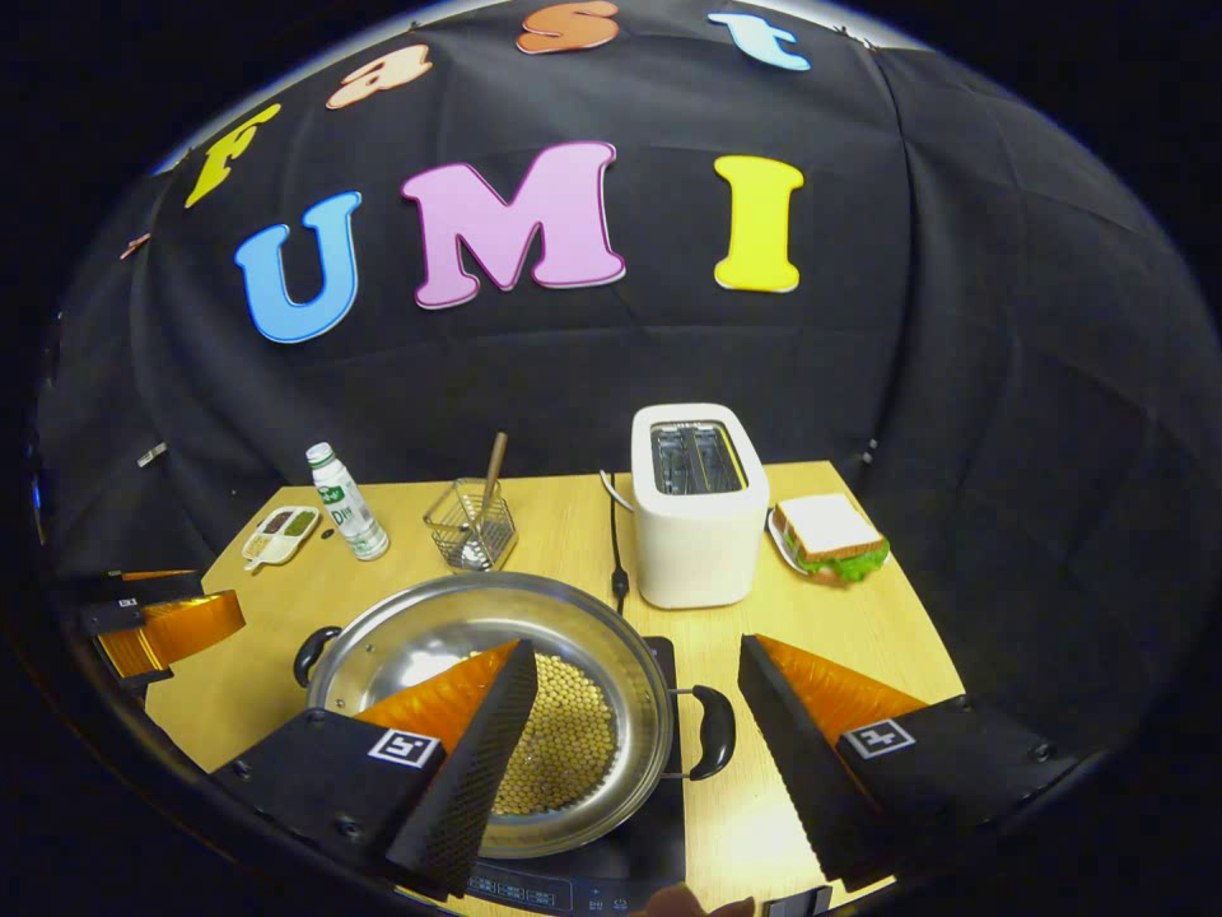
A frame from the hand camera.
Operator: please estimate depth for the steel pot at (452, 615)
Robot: 12.2 in
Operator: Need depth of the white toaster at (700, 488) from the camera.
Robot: 14.7 in
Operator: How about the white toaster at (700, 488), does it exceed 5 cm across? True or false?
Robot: True
